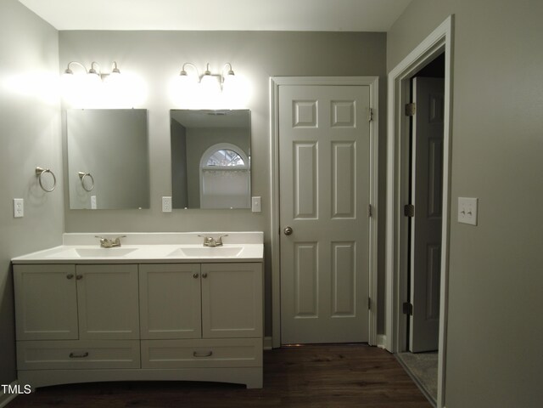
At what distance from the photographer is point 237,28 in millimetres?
2045

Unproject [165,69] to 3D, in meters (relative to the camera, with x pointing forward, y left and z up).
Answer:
(2.09, 0.84, 1.06)

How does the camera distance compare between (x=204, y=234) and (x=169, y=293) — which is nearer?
(x=169, y=293)

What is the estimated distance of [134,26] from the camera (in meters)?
2.02

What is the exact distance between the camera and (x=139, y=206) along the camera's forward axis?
6.97 feet

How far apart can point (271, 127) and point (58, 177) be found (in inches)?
67.7

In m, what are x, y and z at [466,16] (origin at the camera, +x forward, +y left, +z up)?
(1.24, -0.91, 0.88)

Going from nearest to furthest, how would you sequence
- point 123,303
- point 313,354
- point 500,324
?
point 500,324
point 123,303
point 313,354

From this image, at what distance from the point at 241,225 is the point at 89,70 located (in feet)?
5.50

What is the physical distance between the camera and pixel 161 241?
6.97ft

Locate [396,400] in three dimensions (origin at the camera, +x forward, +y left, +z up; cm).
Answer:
(165, -78, -122)

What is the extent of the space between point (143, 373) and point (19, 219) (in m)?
1.30

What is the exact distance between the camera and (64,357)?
67.1 inches

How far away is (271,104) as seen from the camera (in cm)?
209

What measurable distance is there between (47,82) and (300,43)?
1.93 metres

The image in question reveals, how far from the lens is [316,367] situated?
1939 millimetres

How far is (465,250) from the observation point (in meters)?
1.28

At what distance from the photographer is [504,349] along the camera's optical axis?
1072 millimetres

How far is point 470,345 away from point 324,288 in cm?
105

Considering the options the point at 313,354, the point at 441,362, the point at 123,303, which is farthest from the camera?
the point at 313,354

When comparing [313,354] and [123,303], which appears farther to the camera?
[313,354]

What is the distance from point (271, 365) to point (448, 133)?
1.90 meters

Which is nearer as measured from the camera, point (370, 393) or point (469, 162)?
point (469, 162)
